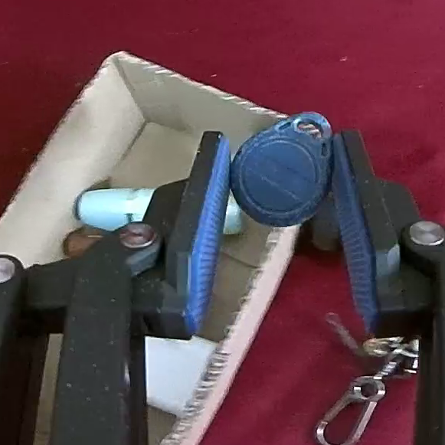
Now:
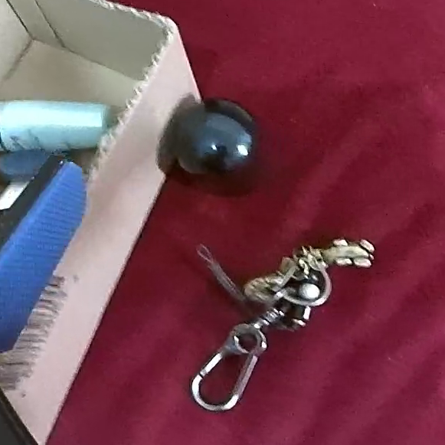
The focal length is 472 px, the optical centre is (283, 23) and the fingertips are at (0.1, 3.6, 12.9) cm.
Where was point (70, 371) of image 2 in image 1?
[208, 418]
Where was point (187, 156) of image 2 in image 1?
[319, 235]
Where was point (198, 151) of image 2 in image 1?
[330, 231]
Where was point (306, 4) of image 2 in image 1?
[399, 90]
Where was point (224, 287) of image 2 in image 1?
[347, 345]
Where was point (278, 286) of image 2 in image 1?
[395, 343]
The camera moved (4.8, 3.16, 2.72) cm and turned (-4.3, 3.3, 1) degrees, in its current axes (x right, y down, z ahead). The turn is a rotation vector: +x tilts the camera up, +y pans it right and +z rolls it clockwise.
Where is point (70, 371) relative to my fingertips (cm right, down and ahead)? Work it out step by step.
In image 1: (208, 418)
Lens distortion: too large to triangulate
Estimated depth ~ 14.9 cm
Right of the camera ~ -9.3 cm
Down from the camera ~ 15.2 cm
Offset = (right, down, depth) - fingertips = (-9.3, 15.2, 14.9) - (0.1, 3.6, 12.9) = (-9.4, 11.6, 2.0) cm
If I closed now, would that point be between the fingertips? no
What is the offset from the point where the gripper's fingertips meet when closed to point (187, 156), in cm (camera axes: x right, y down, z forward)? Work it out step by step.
In image 1: (319, 235)
Lens distortion: too large to triangulate
Estimated depth ~ 18.4 cm
Right of the camera ~ -3.9 cm
Down from the camera ~ 5.4 cm
Offset = (right, down, depth) - fingertips = (-3.9, 5.4, 18.4) - (0.1, 3.6, 12.9) = (-4.0, 1.8, 5.5) cm
If I closed now, would that point be between the fingertips? no
